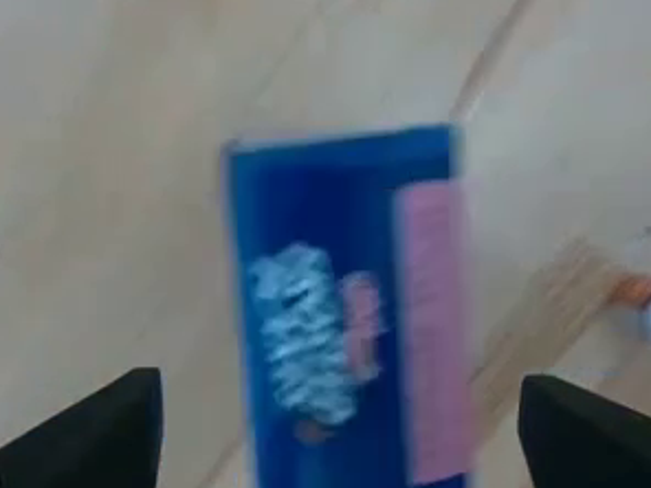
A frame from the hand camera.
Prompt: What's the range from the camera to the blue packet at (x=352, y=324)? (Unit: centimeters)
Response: 12.4 centimeters

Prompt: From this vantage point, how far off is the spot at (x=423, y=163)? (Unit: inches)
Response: 4.8 inches

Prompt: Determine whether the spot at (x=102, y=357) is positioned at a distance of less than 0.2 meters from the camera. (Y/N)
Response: N

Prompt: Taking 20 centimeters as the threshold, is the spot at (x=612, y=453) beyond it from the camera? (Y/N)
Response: N

